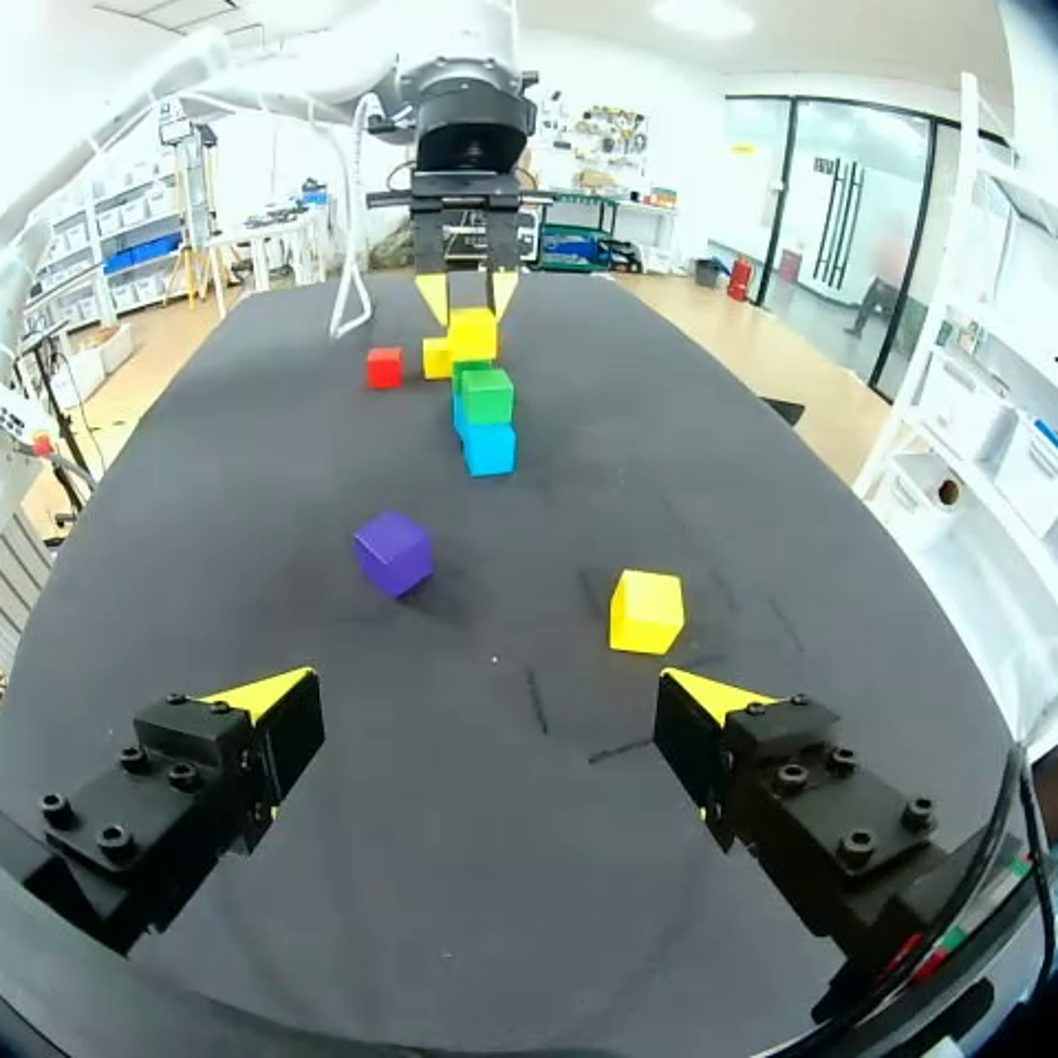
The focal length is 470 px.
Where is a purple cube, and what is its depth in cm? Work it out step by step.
Pixel: (391, 545)
Edges: (373, 521), (417, 582)
Size in the image = √((417 − 373)² + (582 − 521)²) = 75 px
Physical size ≈ 3.9 cm
Depth = focal length × physical size ÷ size in the image = 470 × 3.9 ÷ 75 = 24.4 cm
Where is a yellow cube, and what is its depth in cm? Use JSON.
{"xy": [646, 611], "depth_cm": 20.7}
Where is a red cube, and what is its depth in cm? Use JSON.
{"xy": [386, 362], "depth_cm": 40.1}
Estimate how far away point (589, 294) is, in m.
0.681
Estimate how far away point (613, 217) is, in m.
3.534
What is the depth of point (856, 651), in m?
0.218
